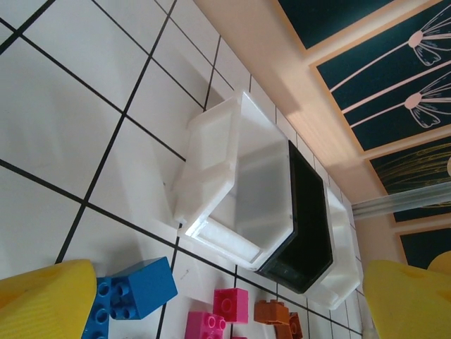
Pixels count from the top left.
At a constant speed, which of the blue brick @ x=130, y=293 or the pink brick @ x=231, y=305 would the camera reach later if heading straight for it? the pink brick
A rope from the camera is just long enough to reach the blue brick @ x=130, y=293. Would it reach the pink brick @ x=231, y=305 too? no
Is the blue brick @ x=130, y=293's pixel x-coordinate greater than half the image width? no
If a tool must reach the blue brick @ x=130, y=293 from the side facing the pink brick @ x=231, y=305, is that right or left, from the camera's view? right
